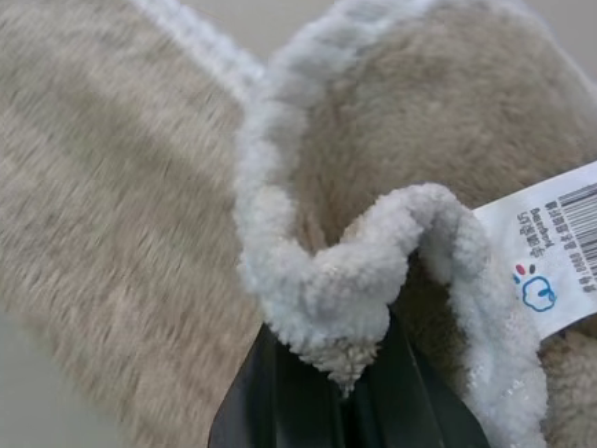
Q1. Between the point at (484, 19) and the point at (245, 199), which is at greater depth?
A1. The point at (484, 19).

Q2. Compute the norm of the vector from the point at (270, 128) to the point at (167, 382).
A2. Approximately 5.4 cm.

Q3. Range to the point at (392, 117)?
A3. Approximately 9.8 cm.

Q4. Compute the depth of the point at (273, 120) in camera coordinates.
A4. Approximately 8.4 cm.

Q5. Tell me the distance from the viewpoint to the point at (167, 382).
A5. Approximately 10.2 cm.

